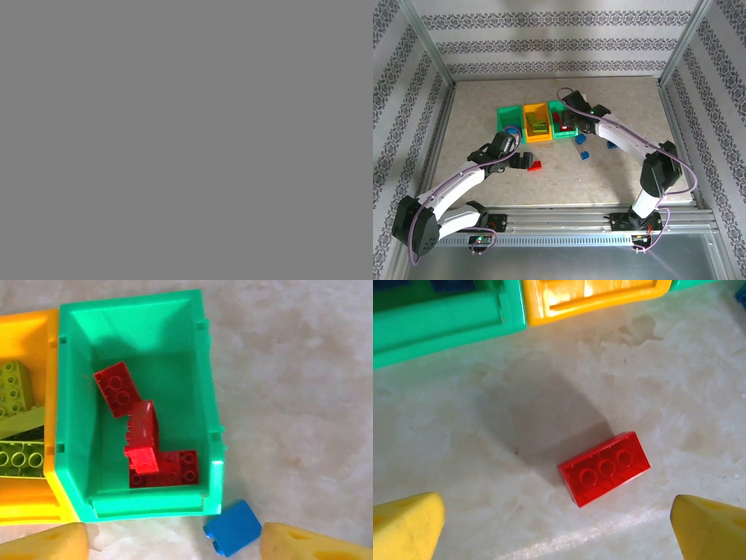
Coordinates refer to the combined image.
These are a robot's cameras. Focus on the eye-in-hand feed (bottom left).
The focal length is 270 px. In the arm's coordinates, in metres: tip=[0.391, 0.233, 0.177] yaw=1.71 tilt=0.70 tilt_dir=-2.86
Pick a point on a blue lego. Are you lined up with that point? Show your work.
Blue lego: at (232, 527)
Going straight down, the gripper lands at: (192, 516)
Error right in the picture: about 0.033 m
Error up in the picture: about -0.009 m
Picture right, in the arm's axes = (cos(yaw), sin(yaw)) = (cos(1.71), sin(1.71)) = (-0.139, 0.990)
Picture up, in the arm's axes = (-sin(yaw), cos(yaw)) = (-0.990, -0.139)
Move = error right * picture right + error up * picture up = 0.033 * (-0.139, 0.990) + (-0.009) * (-0.990, -0.139) = (0.004, 0.034) m
Target = tip + move = (0.391, 0.233) + (0.004, 0.034) = (0.395, 0.267) m
Distance to move = sqrt(0.004^2 + 0.034^2) = 0.034 m
Lined up (within 0.02 m)? 0.034 >= 0.02, so no
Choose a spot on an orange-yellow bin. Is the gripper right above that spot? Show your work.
Orange-yellow bin: at (9, 510)
Going straight down, the gripper lands at: (192, 516)
Error right in the picture: about -0.157 m
Error up in the picture: about 0.004 m
Picture right, in the arm's axes = (cos(yaw), sin(yaw)) = (cos(1.71), sin(1.71)) = (-0.139, 0.990)
Picture up, in the arm's axes = (-sin(yaw), cos(yaw)) = (-0.990, -0.139)
Move = error right * picture right + error up * picture up = -0.157 * (-0.139, 0.990) + 0.004 * (-0.990, -0.139) = (0.018, -0.156) m
Target = tip + move = (0.391, 0.233) + (0.018, -0.156) = (0.409, 0.077) m
Distance to move = sqrt(0.018^2 + (-0.156)^2) = 0.157 m
Lined up (within 0.02 m)? 0.157 >= 0.02, so no
